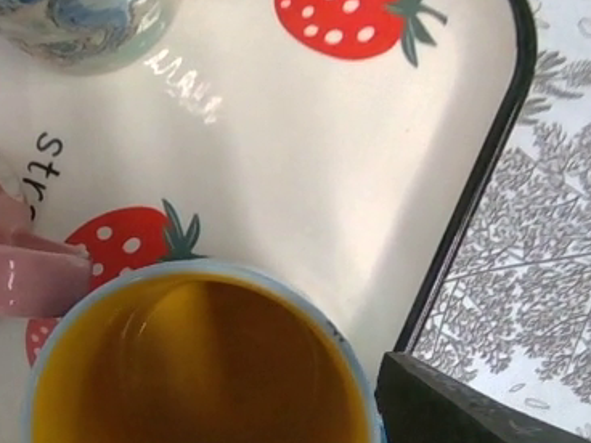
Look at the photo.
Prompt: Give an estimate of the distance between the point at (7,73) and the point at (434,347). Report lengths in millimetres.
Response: roughly 206 mm

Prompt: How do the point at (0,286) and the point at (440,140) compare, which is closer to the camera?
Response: the point at (0,286)

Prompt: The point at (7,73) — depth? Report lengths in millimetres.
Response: roughly 277 mm

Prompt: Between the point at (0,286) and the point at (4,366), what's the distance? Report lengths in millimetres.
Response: roughly 119 mm

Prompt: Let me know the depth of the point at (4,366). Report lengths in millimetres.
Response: roughly 268 mm

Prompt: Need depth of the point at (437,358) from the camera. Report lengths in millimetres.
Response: roughly 279 mm

